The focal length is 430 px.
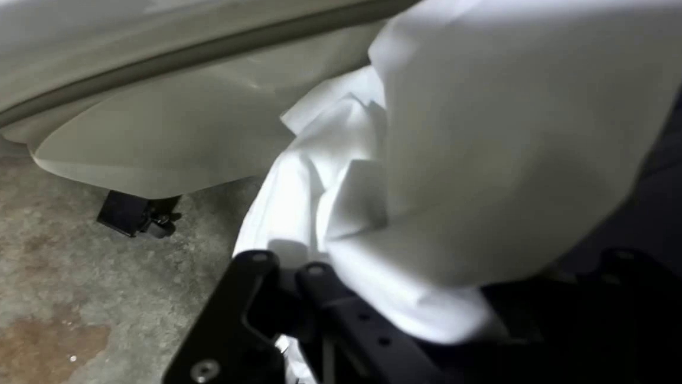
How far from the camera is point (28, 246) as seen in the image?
3.105 feet

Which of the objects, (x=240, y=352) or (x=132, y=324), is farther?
(x=132, y=324)

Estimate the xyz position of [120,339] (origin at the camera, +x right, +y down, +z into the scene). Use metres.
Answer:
(-0.489, 0.328, 0.951)

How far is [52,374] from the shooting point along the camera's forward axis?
926 mm

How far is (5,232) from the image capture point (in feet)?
3.098

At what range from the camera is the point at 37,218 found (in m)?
0.955

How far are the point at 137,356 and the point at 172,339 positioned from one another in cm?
8.2

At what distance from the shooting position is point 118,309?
0.956 metres

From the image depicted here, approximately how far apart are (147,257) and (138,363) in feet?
0.765

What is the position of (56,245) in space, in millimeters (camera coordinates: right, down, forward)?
(-631, 119, 953)

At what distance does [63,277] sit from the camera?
948mm

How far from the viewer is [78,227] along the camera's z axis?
3.155 ft

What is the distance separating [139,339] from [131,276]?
0.141 metres

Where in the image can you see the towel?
(486,155)

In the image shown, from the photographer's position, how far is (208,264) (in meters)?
0.986

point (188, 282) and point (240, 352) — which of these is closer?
point (240, 352)

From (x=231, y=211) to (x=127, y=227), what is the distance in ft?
0.732
